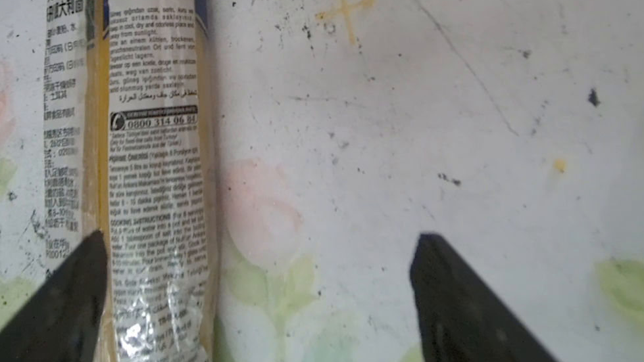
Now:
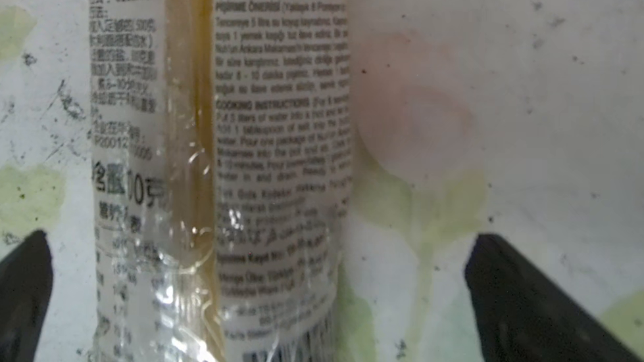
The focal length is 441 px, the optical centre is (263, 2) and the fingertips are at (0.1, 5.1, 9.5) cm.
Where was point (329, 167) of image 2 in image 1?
[186, 260]
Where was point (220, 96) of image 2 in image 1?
[113, 217]
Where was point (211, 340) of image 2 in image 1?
out of view
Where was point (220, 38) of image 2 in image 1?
[112, 179]
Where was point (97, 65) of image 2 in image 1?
[48, 199]
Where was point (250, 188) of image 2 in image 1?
[132, 278]
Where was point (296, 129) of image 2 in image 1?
[161, 235]
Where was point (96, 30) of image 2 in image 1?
[47, 176]
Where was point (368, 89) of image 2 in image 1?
[233, 201]
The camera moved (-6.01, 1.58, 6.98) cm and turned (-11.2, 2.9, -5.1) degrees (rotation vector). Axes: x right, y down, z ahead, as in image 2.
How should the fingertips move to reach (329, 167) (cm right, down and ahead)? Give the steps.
Match in image 1: (186, 260)
Lens distortion: small
Without the rotation = (186, 260) rotated by (11.2, -2.9, 5.1) degrees = (153, 149)
Disparity in x = 153 - 329 = -176 px
Pixels from centre = 153 - 263 = -110 px
Depth = (focal length * move right - pixels from centre * move ahead) / disparity = (441 * (-6.01) - (-110) * 6.98) / (-176) = (-2650.41 - (-767.8)) / (-176) = -1882.61 / (-176) = 10.7 cm
Right of the camera ~ 1.6 cm
Down from the camera ~ 3.7 cm
From the fingertips = (right, down, depth) - fingertips = (1.6, 3.7, 10.7) - (0.1, 5.1, 9.5) = (1.5, -1.4, 1.2) cm
Between the fingers? no
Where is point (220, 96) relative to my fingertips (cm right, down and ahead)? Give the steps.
Match in image 1: (113, 217)
Lens distortion: small
Without the rotation = (113, 217) rotated by (11.2, -2.9, 5.1) degrees = (85, 107)
Disparity in x = 85 - 220 = -135 px
Pixels from centre = 85 - 263 = -178 px
Depth = (focal length * move right - pixels from centre * move ahead) / disparity = (441 * (-6.01) - (-178) * 6.98) / (-135) = (-2650.41 - (-1242.44)) / (-135) = -1407.97 / (-135) = 10.4 cm
Right of the camera = (x - centre x) * depth / focal length = (220 - 263) * 10.4 / 441 = -1.0 cm
Down from the camera = (y - centre y) * depth / focal length = (96 - 2) * 10.4 / 441 = 2.2 cm
From the fingertips = (right, down, depth) - fingertips = (-1.0, 2.2, 10.4) - (0.1, 5.1, 9.5) = (-1.1, -2.9, 0.9) cm
Between the fingers? no
